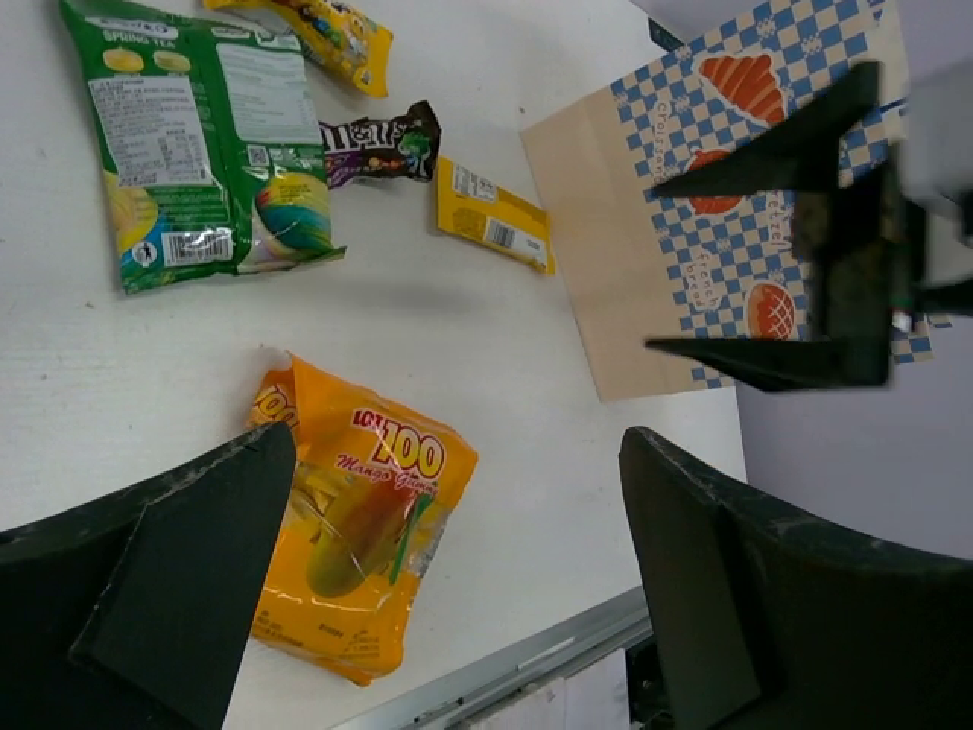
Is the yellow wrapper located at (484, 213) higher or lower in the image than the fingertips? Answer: higher
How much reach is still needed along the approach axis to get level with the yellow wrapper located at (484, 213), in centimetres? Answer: around 34.0 centimetres
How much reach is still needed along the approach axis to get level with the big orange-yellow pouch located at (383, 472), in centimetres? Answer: around 9.0 centimetres
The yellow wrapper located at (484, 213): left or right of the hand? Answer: right
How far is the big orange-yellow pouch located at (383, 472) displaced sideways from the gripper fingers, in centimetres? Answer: left 4.8 centimetres
